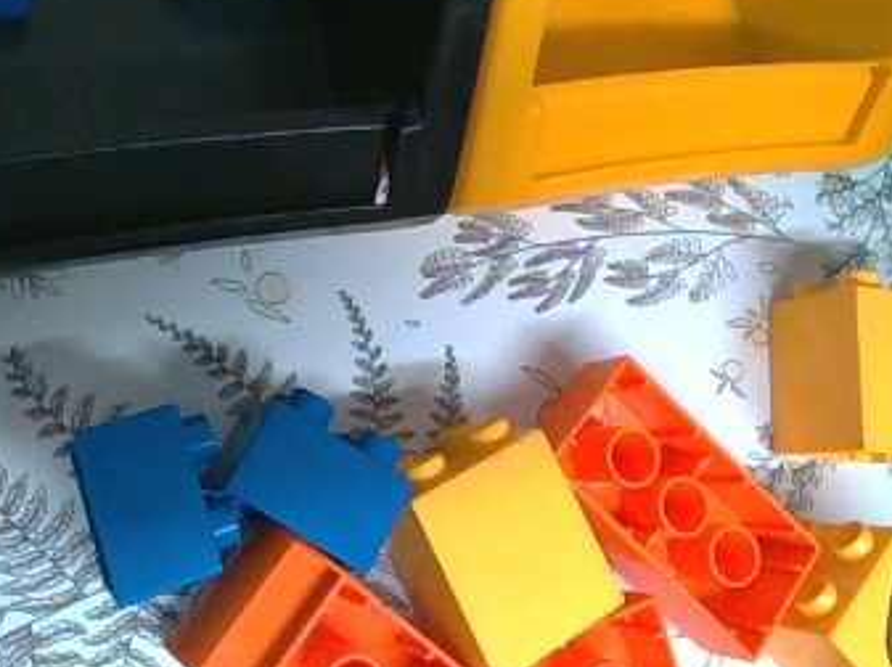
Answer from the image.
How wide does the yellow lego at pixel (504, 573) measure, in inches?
1.5 in
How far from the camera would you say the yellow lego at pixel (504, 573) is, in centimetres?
19.8 cm
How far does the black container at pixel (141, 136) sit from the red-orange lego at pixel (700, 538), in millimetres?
148 mm
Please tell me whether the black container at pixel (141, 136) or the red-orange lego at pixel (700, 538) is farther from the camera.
the red-orange lego
